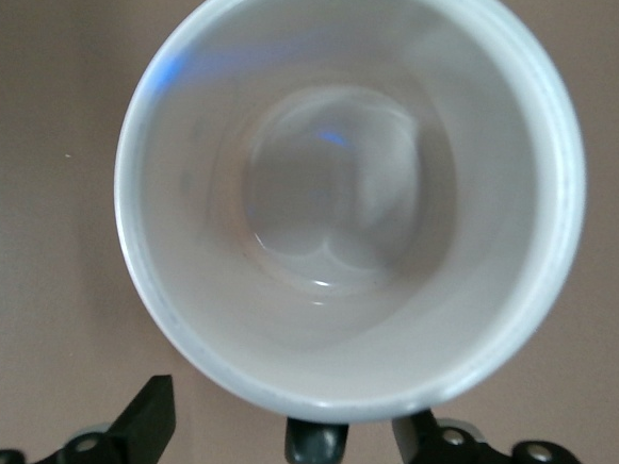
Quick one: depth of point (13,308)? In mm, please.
173 millimeters
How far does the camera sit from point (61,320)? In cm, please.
17 centimeters
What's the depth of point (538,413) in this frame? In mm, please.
169 millimeters
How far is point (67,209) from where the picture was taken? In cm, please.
17 centimeters
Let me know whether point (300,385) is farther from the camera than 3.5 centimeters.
Yes
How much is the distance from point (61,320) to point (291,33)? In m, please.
0.15 meters
